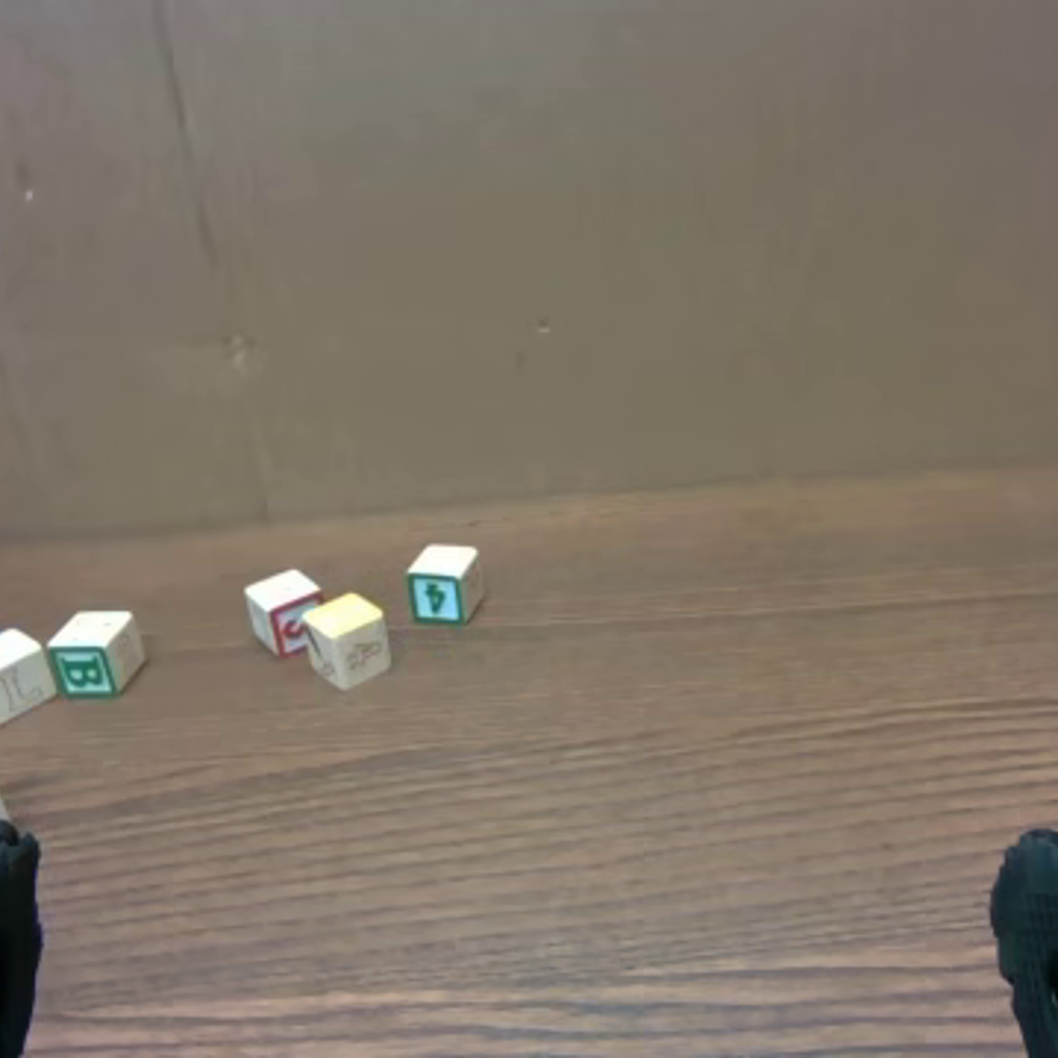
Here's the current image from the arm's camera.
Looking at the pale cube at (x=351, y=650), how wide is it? Around 0.038 m.
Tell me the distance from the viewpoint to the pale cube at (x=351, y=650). Around 0.449 m.
